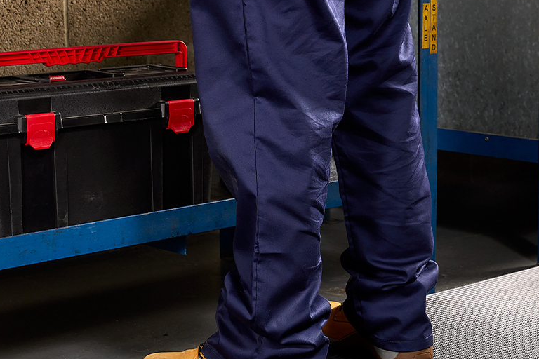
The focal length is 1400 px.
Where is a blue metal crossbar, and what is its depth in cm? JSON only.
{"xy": [488, 144], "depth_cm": 341.7}
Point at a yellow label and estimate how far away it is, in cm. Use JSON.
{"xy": [432, 26], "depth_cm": 289.8}
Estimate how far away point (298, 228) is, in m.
2.10
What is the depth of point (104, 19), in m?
3.38
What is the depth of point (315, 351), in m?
2.20
